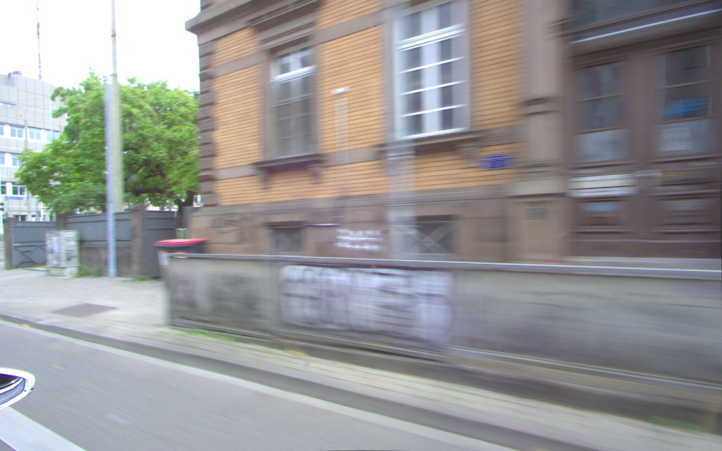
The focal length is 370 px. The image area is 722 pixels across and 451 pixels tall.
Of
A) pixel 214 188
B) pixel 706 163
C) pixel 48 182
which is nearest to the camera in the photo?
pixel 706 163

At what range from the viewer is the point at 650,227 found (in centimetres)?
528

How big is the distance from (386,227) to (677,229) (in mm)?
4159

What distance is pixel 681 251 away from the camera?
509 cm

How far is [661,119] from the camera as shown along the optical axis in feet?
17.0

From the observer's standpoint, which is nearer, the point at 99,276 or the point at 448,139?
the point at 448,139

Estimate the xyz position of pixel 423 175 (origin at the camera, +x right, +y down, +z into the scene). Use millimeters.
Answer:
(1058, -933, 6330)

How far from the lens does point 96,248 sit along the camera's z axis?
443 inches

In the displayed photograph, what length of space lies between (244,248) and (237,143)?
7.75 ft

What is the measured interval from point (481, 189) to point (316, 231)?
123 inches

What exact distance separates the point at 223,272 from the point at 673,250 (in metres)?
6.14

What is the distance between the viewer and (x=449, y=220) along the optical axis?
6166 millimetres

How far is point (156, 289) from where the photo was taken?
8207 millimetres

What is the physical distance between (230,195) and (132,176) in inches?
734

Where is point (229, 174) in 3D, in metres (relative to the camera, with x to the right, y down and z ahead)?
(-3.07, -1.30, 8.63)

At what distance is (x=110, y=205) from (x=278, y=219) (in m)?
8.71

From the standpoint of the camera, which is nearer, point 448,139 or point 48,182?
point 448,139

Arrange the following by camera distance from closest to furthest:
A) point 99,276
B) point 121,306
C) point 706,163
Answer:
point 706,163 → point 121,306 → point 99,276

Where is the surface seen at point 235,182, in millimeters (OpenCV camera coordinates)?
(-2925, -1121, 8561)

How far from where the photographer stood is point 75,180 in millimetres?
19222

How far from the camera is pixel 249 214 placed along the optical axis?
8.14m

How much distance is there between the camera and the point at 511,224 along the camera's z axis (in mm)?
5468
